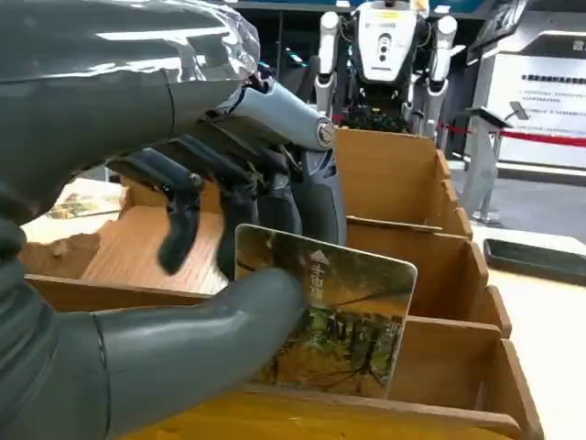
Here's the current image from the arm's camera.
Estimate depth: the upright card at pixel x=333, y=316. Looking through the camera, the upright card at pixel x=333, y=316 is about 9.9 centimetres away.
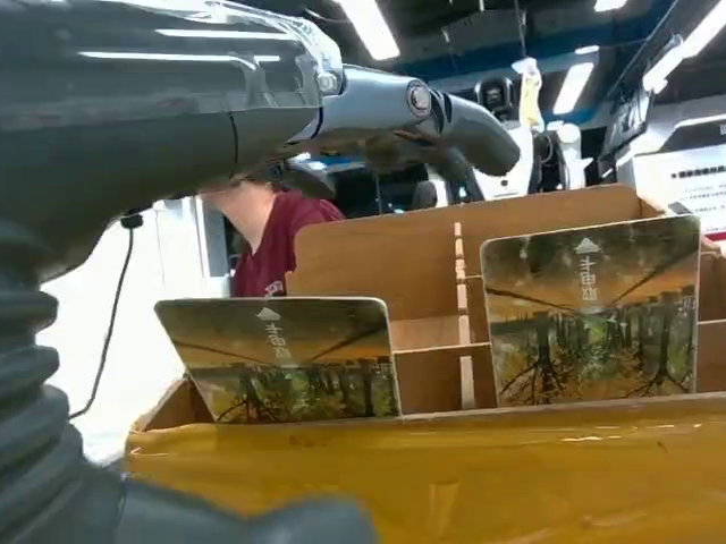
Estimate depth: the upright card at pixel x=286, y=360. Looking through the camera, the upright card at pixel x=286, y=360 is about 10.1 centimetres away.
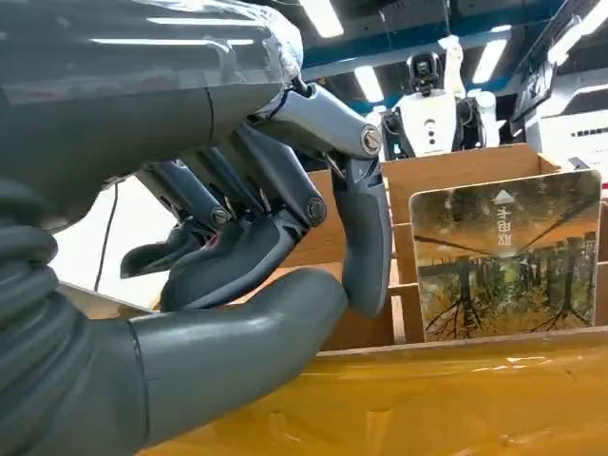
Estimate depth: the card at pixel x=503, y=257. Looking through the camera, the card at pixel x=503, y=257 is about 9.3 centimetres away.
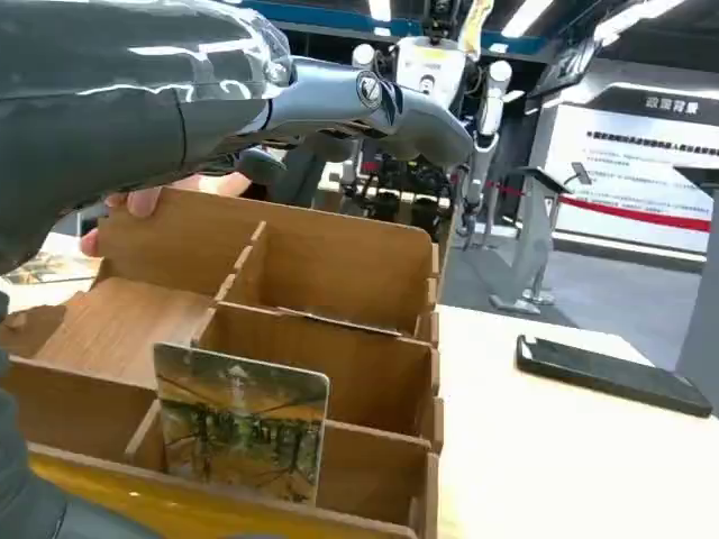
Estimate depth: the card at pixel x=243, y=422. Looking through the camera, the card at pixel x=243, y=422 is about 12.1 centimetres away.
